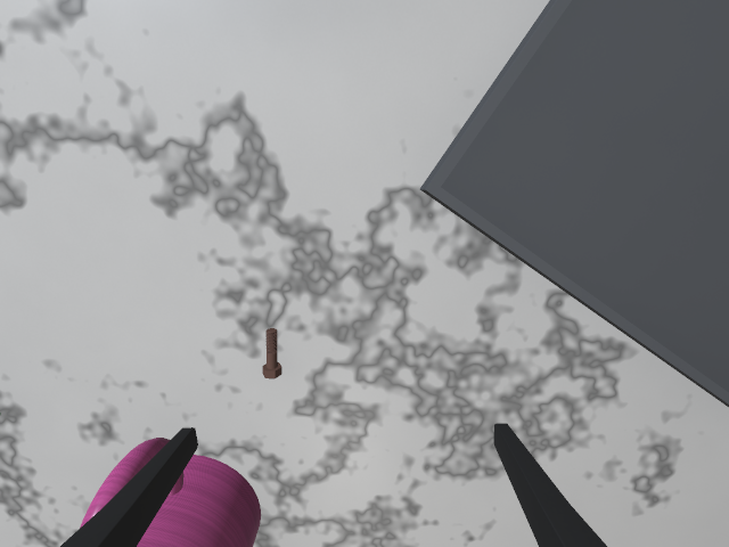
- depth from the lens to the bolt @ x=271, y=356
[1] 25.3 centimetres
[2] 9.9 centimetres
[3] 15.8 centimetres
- 3
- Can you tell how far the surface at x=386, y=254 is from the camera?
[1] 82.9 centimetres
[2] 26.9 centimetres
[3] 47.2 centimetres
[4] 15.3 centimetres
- 4
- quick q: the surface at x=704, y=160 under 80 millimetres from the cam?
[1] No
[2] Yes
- 1
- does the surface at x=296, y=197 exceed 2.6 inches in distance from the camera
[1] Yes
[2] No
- 1
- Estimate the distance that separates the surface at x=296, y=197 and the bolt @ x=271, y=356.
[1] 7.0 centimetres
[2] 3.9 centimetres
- 1
